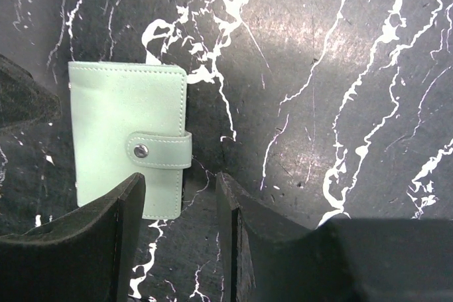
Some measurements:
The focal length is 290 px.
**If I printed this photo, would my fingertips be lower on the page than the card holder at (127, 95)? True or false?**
true

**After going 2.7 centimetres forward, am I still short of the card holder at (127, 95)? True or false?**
true

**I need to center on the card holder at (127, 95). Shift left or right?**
left

